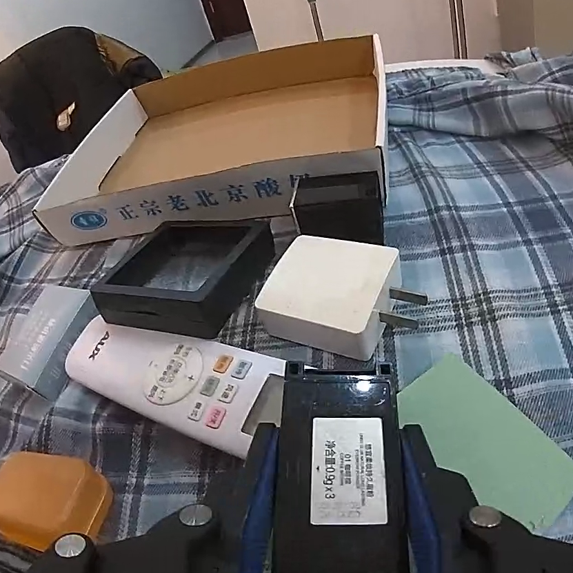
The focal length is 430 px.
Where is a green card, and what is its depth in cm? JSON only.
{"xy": [480, 460], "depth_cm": 12.8}
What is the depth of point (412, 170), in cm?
23.7
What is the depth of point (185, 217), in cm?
23.3
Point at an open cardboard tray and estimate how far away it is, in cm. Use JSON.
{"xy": [267, 107], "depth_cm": 31.6}
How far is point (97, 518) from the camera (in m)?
0.132
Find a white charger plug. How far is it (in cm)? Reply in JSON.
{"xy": [332, 293], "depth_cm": 16.2}
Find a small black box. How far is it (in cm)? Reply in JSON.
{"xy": [339, 477], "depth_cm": 10.4}
